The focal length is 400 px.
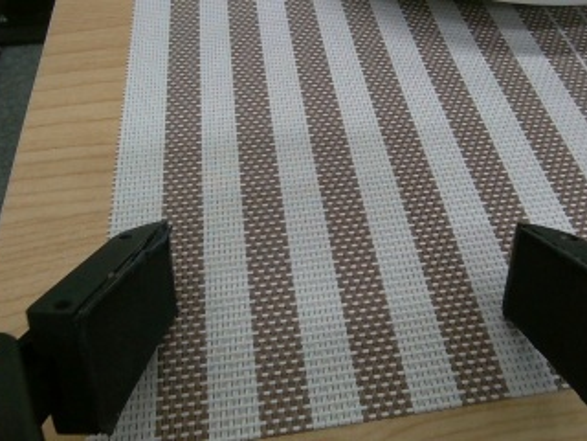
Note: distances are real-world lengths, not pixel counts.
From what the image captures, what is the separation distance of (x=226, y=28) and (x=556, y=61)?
0.122 m

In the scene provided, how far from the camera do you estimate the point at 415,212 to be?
0.112m

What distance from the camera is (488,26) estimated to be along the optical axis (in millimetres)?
150

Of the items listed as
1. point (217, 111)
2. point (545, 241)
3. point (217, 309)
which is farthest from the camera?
point (217, 111)

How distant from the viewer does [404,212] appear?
0.368 ft

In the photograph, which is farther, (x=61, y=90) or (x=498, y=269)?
(x=61, y=90)

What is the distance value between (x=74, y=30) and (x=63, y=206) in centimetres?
8.1

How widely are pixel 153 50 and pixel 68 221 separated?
72mm

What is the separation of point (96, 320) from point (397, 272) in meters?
0.071

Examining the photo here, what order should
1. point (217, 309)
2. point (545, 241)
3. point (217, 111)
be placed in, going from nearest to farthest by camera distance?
point (545, 241) < point (217, 309) < point (217, 111)

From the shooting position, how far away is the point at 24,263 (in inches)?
4.26

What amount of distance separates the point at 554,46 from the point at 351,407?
0.146m

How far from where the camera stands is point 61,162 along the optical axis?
0.124 meters

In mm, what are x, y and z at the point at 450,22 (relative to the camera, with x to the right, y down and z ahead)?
(61, -76, 151)

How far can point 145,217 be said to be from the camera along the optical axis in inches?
4.48

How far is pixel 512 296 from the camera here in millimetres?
87

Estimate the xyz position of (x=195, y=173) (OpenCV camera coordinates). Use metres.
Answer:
(-0.029, -0.014, 0.120)

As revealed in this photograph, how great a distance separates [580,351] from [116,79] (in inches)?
5.97

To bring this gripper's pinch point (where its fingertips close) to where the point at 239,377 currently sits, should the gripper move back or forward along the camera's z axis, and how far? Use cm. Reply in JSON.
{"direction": "back", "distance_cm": 2.1}

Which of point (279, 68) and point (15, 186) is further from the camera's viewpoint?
point (279, 68)

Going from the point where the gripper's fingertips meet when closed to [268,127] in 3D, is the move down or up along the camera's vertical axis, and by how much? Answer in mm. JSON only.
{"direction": "up", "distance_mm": 37}

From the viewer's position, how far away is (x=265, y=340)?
96 mm

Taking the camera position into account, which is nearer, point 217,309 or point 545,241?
point 545,241

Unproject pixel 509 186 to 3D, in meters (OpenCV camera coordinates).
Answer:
(0.064, -0.010, 0.115)

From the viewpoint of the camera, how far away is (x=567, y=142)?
12.2 centimetres

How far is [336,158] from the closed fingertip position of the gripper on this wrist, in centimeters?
2.8

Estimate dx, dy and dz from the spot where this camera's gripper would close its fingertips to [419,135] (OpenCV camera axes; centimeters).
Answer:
(2.7, -3.5, 1.2)
